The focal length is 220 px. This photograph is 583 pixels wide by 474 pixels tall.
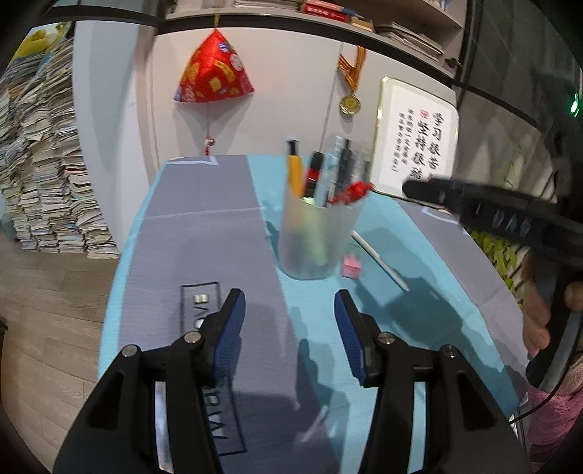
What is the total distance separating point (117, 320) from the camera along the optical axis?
0.510 feet

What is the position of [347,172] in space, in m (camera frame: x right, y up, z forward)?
(0.051, 0.061, 0.199)

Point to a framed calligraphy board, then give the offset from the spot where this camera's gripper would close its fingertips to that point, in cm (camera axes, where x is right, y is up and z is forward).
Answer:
[415,146], offset (24.3, 21.6, 23.7)

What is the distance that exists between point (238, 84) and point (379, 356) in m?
0.577

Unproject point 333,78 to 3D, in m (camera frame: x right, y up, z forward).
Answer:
(0.119, 0.464, 0.522)

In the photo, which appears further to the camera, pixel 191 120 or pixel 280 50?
pixel 191 120

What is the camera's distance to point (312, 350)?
17.8cm

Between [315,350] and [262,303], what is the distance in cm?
6.7

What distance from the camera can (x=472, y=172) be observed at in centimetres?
65.6

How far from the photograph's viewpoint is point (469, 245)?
33.4 centimetres

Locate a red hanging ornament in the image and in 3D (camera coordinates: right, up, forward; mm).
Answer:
[213,75], at (-162, 332, 347)

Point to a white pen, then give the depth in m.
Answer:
[381,263], 0.266 m

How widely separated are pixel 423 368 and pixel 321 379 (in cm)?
13.0

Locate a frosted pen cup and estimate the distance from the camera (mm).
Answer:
(315,237), 191 mm

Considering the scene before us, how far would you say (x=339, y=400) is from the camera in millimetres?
144

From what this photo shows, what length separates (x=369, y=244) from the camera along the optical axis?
0.291 metres

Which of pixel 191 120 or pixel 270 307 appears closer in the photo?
pixel 270 307

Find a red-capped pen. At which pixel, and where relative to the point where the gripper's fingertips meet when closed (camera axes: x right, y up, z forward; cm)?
(350, 192), offset (5.0, 7.4, 5.5)

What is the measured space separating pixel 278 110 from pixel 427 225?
49.7 cm

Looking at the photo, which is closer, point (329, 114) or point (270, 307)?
point (270, 307)

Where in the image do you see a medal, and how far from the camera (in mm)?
[351, 104], 576 mm

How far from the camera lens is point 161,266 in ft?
0.699

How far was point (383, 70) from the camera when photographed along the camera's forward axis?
513 mm
